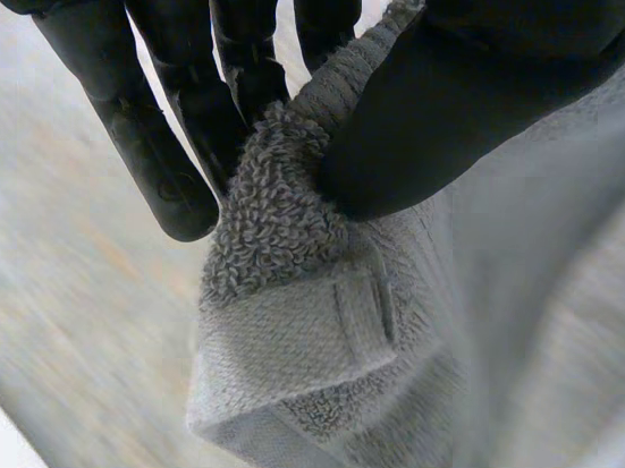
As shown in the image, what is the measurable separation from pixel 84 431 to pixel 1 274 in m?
0.231

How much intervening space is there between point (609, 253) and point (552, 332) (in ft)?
0.423

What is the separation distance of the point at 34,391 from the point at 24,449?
0.067m

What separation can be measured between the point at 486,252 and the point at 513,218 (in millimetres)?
58

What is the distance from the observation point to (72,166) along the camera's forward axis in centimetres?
60.1

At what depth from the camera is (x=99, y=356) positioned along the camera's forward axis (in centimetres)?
55.1

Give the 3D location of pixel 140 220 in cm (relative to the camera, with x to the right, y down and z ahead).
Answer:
(-22.8, -1.8, 58.5)

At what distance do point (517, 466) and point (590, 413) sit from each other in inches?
4.29

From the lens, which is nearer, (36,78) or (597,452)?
(597,452)

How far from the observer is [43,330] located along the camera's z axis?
55.9 centimetres

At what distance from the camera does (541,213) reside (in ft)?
1.892

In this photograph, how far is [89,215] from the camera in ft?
1.926

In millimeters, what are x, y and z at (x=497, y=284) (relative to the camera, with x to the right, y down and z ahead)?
(233, 64, 562)

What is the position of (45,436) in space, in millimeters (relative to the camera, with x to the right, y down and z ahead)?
(-324, 247, 533)

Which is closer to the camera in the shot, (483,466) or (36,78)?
(483,466)

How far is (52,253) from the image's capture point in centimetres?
57.8

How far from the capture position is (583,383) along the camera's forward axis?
537mm

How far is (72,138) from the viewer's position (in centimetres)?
60.9

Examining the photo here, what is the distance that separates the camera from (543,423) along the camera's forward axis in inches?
20.81

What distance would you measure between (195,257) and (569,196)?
0.493 m
